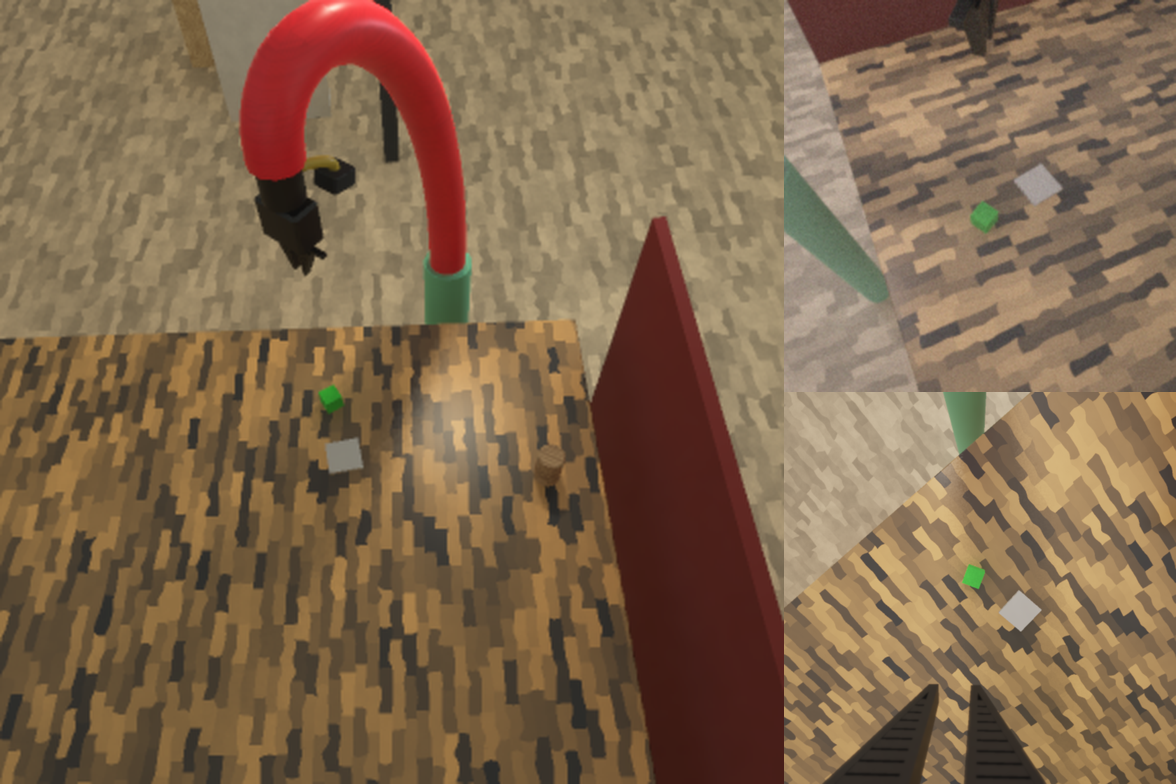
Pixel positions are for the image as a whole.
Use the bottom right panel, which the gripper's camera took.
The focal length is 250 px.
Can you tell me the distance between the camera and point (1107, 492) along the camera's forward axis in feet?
1.31

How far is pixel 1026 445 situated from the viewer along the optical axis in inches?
15.14

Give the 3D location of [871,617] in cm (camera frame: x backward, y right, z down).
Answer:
(-44.6, -19.6, 5.4)

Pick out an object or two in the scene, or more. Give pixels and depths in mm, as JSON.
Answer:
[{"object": "cube", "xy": [974, 576], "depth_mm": 400}, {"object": "tile", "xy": [1019, 610], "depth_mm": 437}]

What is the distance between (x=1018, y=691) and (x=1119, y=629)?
0.727 ft

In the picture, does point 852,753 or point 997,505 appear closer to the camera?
point 997,505

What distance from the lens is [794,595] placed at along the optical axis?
3.916 ft

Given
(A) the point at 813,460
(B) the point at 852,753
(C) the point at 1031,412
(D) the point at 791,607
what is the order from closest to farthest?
(C) the point at 1031,412 < (D) the point at 791,607 < (B) the point at 852,753 < (A) the point at 813,460

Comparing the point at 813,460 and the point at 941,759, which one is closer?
the point at 941,759

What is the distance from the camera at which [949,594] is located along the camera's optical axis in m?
0.44

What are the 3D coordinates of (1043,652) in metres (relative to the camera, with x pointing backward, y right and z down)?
(-0.462, 0.119, 0.121)

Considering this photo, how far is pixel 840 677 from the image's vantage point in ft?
1.55

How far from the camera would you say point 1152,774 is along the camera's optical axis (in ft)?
1.72

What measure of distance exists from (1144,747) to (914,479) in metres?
1.17

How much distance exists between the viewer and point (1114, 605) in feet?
1.45

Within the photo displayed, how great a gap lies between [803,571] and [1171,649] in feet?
4.61

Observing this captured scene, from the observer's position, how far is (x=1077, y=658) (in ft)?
1.52

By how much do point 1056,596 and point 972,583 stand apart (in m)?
0.15
